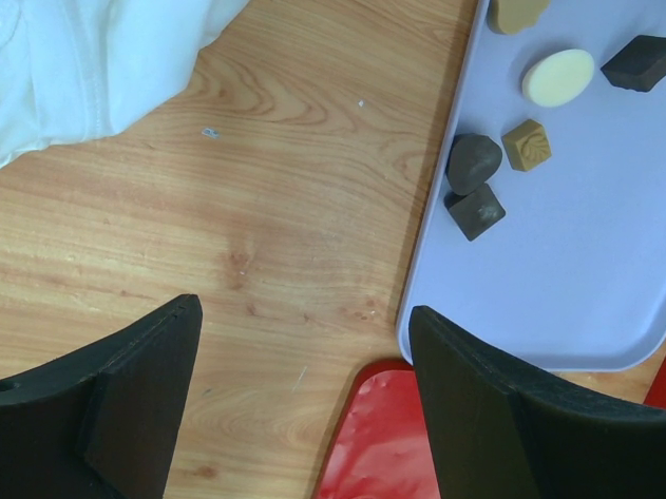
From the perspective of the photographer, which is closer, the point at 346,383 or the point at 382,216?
the point at 382,216

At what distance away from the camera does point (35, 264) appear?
0.242m

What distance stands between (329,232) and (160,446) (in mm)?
182

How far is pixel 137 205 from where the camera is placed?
0.798 feet

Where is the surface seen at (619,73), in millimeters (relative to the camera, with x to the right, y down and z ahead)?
(160, -99, 265)

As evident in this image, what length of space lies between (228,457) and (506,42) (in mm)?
325

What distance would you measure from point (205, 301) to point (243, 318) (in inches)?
1.05

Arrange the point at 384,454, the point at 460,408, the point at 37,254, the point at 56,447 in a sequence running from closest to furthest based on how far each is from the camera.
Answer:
1. the point at 56,447
2. the point at 460,408
3. the point at 37,254
4. the point at 384,454

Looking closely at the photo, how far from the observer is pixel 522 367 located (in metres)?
0.094

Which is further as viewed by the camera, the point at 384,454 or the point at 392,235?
the point at 384,454

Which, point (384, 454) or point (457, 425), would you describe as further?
point (384, 454)

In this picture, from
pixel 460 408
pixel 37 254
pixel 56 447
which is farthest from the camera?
pixel 37 254

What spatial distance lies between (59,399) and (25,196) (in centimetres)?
20.9

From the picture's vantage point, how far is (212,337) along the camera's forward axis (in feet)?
0.940

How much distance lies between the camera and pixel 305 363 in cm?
31.1

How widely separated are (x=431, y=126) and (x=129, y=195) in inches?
6.82

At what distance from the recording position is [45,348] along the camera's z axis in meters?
0.263

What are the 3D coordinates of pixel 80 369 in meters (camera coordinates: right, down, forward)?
(-0.047, 0.022, 0.082)

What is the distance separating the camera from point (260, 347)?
29.8cm

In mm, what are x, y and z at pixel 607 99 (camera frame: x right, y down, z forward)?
(164, -90, 282)

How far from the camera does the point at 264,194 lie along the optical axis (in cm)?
25.8

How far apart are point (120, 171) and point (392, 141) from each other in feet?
0.491

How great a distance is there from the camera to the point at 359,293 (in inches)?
11.77
